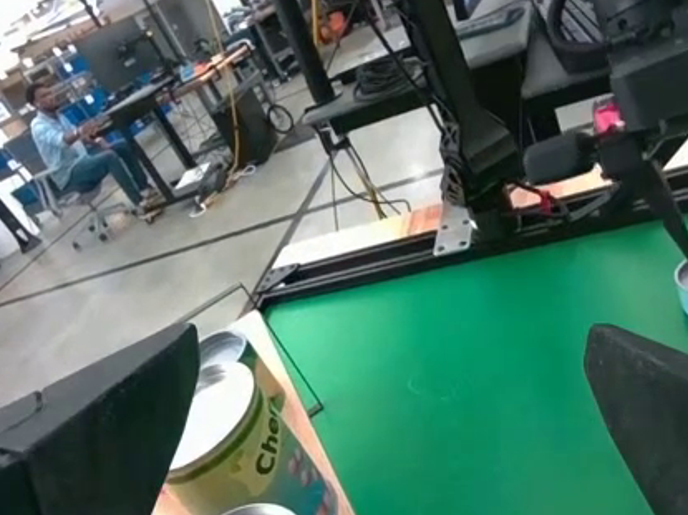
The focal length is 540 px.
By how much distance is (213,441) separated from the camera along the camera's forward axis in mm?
242

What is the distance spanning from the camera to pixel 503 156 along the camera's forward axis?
62.5 cm

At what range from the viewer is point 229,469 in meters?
0.242

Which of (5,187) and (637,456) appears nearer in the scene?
(637,456)

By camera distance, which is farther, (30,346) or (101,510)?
(30,346)

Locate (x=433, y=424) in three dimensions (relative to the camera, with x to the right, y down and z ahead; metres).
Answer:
(0.086, 0.160, 0.513)

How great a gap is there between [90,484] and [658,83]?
1.074 ft

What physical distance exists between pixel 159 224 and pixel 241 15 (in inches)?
85.44

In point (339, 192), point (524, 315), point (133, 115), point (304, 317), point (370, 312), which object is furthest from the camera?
point (133, 115)

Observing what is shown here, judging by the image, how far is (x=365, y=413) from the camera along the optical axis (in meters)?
0.567

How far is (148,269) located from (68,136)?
1.424 meters

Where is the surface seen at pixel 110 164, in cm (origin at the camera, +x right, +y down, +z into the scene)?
(-196.3, -78.1, 449.6)

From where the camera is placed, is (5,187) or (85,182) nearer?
(85,182)

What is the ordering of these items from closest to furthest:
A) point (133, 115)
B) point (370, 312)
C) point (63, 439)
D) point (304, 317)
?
1. point (63, 439)
2. point (370, 312)
3. point (304, 317)
4. point (133, 115)

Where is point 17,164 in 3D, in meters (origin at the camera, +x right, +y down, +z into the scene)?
(-3.203, -0.911, 5.234)

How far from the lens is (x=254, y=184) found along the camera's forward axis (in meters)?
4.308

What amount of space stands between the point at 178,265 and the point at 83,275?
117.3cm

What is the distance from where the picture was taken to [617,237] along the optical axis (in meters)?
0.618

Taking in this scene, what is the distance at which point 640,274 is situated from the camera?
1.823ft

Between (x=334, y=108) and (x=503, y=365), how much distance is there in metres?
0.792

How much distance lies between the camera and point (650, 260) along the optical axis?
22.25 inches

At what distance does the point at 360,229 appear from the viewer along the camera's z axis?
0.912 metres

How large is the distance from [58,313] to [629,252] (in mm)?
4002
